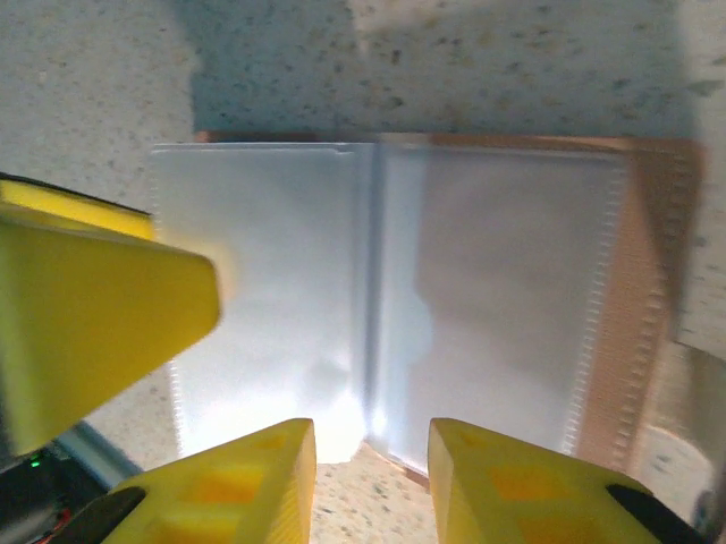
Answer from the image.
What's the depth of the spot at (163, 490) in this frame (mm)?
The spot at (163, 490) sits about 63 mm away.
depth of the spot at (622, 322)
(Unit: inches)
I'd say 4.0 in.
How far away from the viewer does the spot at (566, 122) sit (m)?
It's roughly 0.101 m from the lens.
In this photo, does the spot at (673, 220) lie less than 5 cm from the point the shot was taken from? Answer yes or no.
No.
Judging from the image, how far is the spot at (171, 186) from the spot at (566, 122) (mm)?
About 102 mm, straight-line.
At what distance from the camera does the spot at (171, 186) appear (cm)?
Approximately 12.3 cm.
